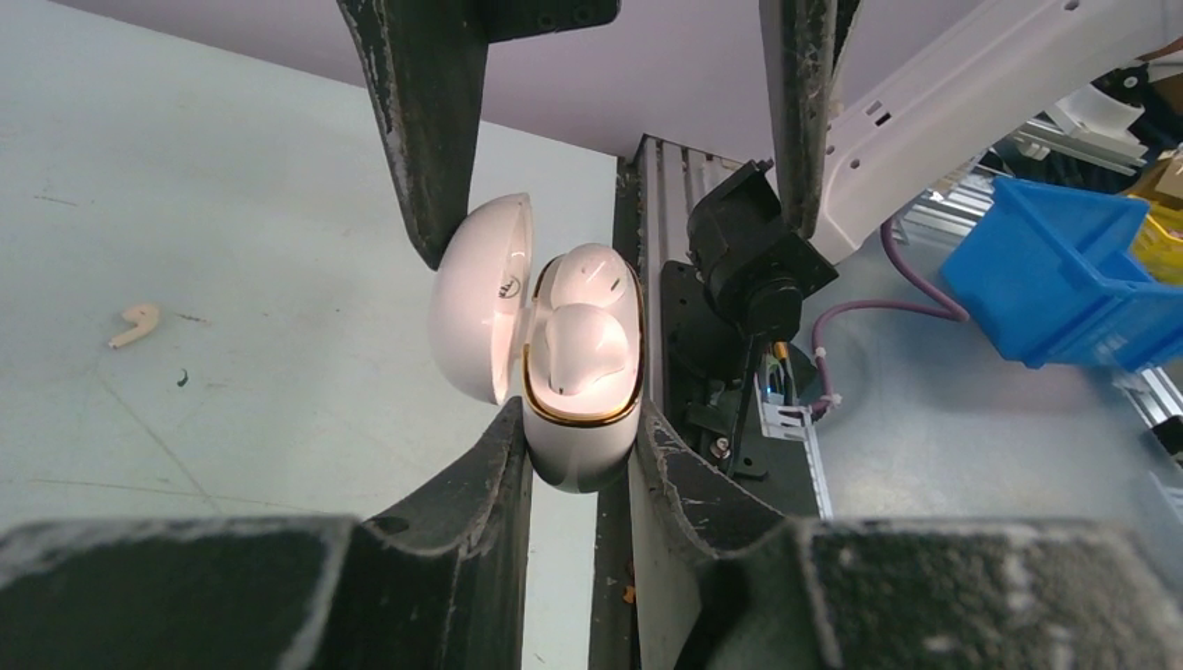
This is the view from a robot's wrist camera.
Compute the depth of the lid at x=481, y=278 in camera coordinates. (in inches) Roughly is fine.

4 in.

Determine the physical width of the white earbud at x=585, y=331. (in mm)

14 mm.

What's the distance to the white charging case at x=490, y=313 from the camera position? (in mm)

99 mm.

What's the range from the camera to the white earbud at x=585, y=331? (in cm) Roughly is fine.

11 cm.

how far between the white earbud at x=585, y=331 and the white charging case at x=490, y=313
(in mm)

17 mm.

